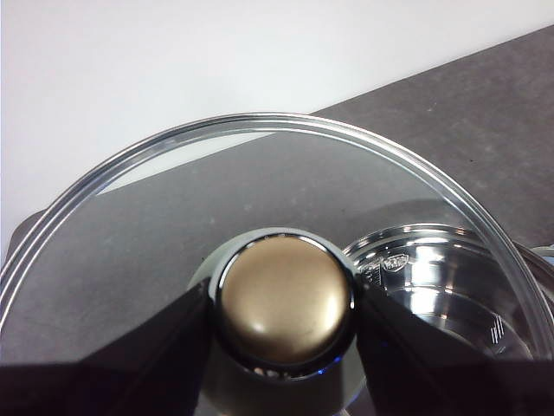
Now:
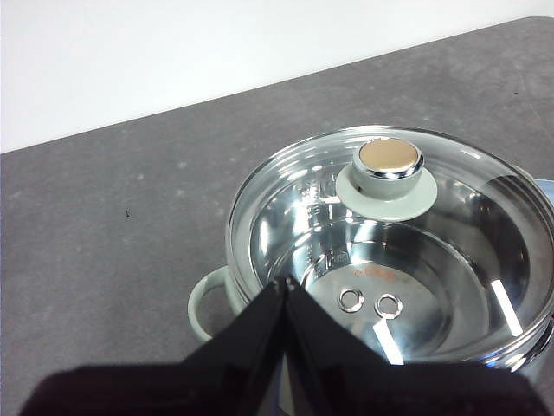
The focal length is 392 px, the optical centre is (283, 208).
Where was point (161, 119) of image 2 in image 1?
[225, 155]
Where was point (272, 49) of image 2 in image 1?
[327, 78]
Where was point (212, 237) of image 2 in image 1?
hidden
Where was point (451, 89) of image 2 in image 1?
[516, 110]
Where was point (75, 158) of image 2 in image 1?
[155, 201]
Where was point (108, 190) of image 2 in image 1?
[186, 236]
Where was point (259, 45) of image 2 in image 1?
[314, 76]
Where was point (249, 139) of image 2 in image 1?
[308, 178]
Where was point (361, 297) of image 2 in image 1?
hidden
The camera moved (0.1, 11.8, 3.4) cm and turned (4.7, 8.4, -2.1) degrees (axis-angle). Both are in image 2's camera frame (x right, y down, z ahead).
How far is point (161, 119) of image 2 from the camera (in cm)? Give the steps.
Same point in image 1: (225, 155)
Lens distortion: small
Corrected for the turn = (225, 155) rotated by (-4.7, -8.4, 2.1) degrees = (167, 183)
Shift in y = 183 - 119 = 64 px
Pixels from centre = 183 - 208 = -25 px
Depth = (focal length * move down - pixels from centre * move ahead) / shift = (392 * 11.8 - (-25) * 3.4) / 64 = (4625.6 - (-85)) / 64 = 4710.6 / 64 = 73.6 cm
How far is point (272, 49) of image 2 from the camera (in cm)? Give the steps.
Same point in image 1: (327, 78)
Lens distortion: small
Corrected for the turn = (327, 78) rotated by (-4.7, -8.4, 2.1) degrees = (273, 114)
Shift in y = 114 - 49 = 65 px
Pixels from centre = 114 - 208 = -94 px
Depth = (focal length * move down - pixels from centre * move ahead) / shift = (392 * 11.8 - (-94) * 3.4) / 65 = (4625.6 - (-319.6)) / 65 = 4945.2 / 65 = 76.1 cm
